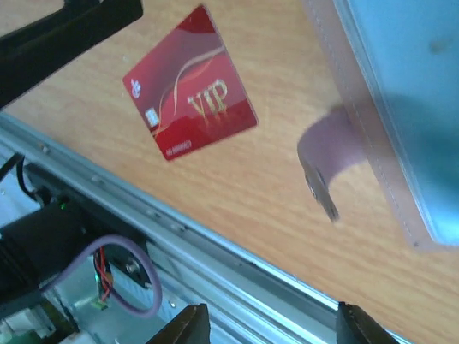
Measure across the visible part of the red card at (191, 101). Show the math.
Actual size ≈ 5.3 cm
Endpoints: (162, 40), (211, 142)
Size in pixels = sqrt((211 - 162)^2 + (142 - 40)^2) = 113 px
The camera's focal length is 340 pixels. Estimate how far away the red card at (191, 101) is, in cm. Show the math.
Depth = focal length * actual size / size in pixels = 340 * 5.3 / 113 = 15.9 cm
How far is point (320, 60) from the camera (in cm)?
11.7
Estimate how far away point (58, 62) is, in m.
0.11
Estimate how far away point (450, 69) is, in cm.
9.0
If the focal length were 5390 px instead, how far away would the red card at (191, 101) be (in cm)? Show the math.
Depth = focal length * actual size / size in pixels = 5390 * 5.3 / 113 = 252.8 cm
